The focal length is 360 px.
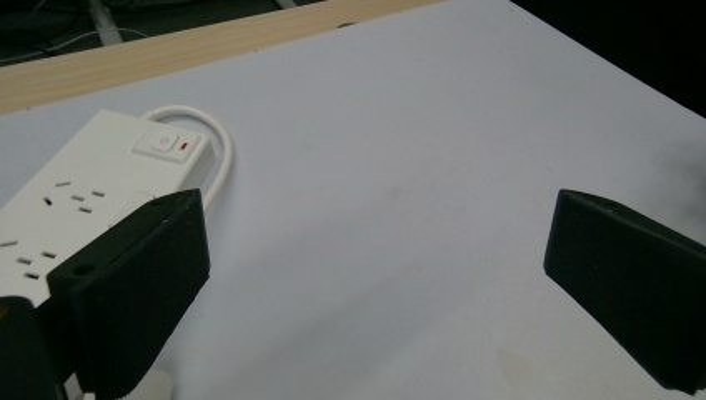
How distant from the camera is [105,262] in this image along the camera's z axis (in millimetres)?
60

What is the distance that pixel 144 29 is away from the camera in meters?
1.473

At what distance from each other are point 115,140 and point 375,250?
0.198 m

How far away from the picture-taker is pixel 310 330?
0.215 m

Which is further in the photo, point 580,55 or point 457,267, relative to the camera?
point 580,55

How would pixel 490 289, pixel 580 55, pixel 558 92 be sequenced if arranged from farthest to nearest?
pixel 580 55 → pixel 558 92 → pixel 490 289

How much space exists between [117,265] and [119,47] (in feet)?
1.383

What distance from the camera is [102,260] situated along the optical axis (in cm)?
6.1

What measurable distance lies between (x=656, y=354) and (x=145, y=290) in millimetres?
97

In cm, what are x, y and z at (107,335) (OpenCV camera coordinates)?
(-4.0, 2.2, 5.8)

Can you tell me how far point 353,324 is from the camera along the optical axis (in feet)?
0.725

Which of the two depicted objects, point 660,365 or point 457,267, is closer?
point 660,365

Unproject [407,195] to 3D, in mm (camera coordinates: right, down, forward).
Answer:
(44, -3, 285)

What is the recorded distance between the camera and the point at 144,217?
7.6cm

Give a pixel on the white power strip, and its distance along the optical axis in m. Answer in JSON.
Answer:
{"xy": [92, 189], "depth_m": 0.226}

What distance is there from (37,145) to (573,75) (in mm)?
544

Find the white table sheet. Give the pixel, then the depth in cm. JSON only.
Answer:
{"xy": [433, 167], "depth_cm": 30.6}

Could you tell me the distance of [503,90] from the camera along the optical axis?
387 mm

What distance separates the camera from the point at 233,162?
28.4cm
